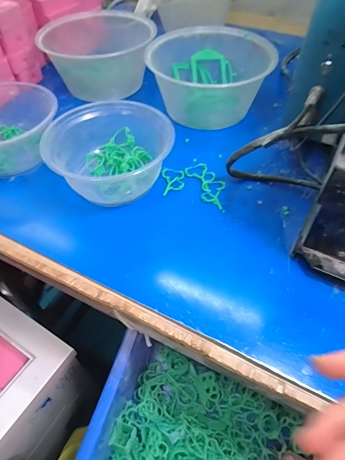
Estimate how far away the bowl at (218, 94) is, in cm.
45.9
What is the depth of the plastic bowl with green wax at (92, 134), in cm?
37.1
